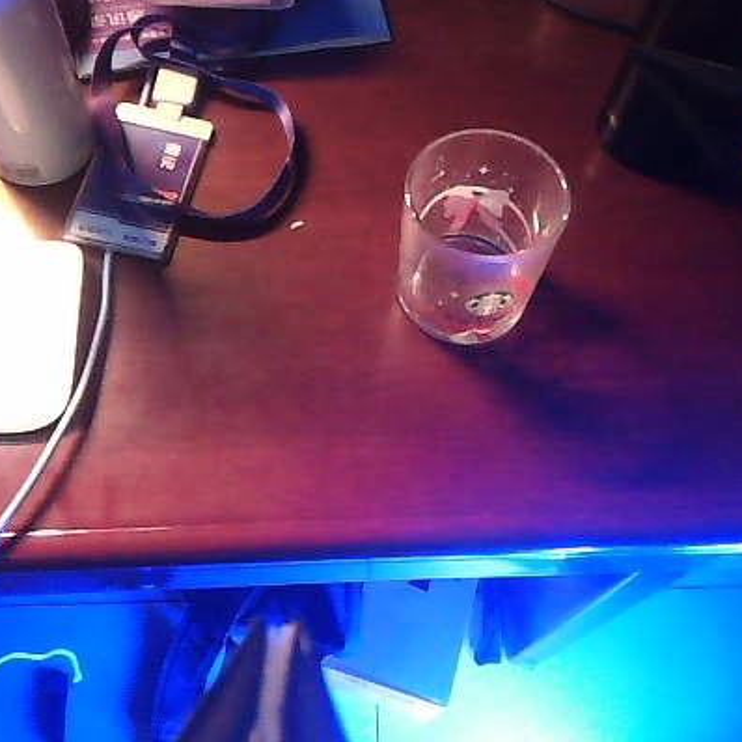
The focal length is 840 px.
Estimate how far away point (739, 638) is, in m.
1.164
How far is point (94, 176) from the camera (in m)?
0.503
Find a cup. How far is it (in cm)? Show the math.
Location: (487, 200)
Endpoints: (423, 329), (516, 136)
Size in the image = √((516 - 423)² + (329 - 136)²) = 214 px
Real size ≈ 11.3 cm
Distance from the camera = focal length × real size / size in the image = 840 × 11.3 / 214 = 44.4 cm
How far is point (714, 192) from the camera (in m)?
0.522
